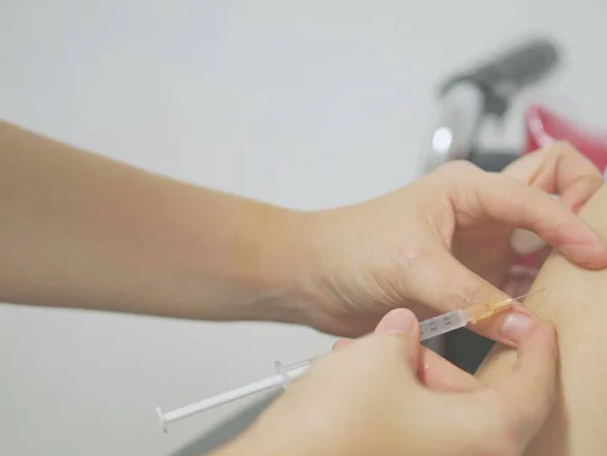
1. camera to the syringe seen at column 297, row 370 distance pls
39.4 cm
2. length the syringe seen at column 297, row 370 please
15.5 cm
